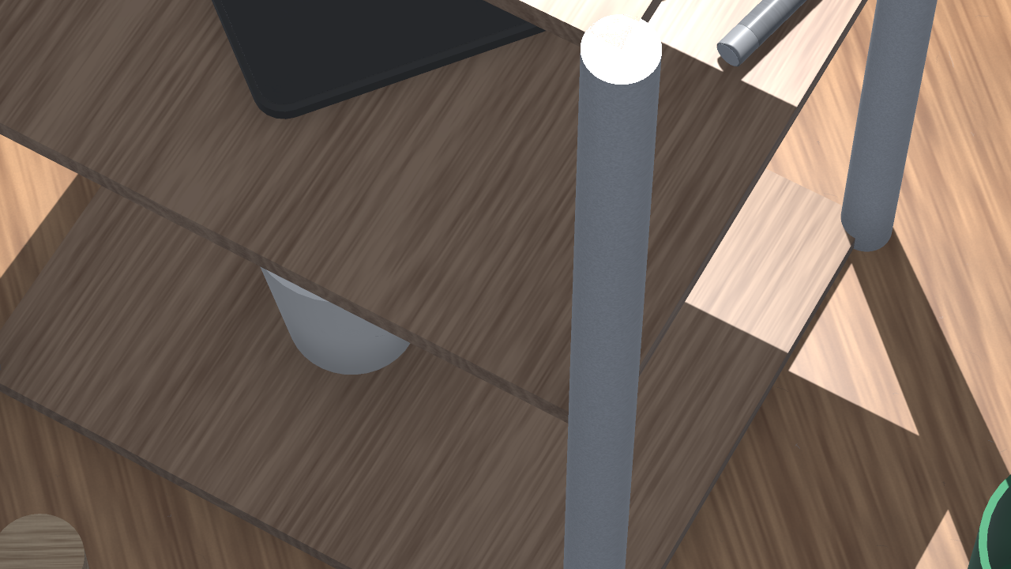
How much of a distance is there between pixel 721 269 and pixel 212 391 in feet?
0.68

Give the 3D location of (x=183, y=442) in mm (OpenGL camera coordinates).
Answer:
(-125, -61, -1441)

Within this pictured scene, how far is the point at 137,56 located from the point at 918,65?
11.80 inches

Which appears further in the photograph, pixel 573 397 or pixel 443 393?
pixel 443 393

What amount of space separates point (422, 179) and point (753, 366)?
0.27 meters

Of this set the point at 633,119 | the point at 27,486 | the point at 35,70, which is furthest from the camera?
the point at 27,486

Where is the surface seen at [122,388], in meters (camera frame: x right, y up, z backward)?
(-0.150, -0.041, -1.451)

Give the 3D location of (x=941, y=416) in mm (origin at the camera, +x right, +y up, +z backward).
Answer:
(171, -52, -1455)

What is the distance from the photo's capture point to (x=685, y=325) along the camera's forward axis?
4.802 ft

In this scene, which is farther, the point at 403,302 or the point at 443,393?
the point at 443,393

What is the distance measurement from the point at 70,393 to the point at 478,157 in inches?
11.33

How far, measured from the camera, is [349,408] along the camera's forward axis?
1447 mm

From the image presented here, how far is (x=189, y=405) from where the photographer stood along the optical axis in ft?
4.75

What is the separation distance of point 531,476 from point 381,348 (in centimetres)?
7.6

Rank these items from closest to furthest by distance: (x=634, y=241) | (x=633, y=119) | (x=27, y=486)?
(x=633, y=119) < (x=634, y=241) < (x=27, y=486)

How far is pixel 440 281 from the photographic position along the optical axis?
3.959ft

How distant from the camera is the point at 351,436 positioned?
1442 millimetres

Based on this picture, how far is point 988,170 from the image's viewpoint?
150.5 centimetres

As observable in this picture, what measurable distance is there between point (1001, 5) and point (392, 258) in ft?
1.39

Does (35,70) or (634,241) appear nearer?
(634,241)

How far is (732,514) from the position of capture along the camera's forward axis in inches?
56.55

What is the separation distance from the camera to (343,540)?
1422 millimetres

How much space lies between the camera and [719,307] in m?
1.47
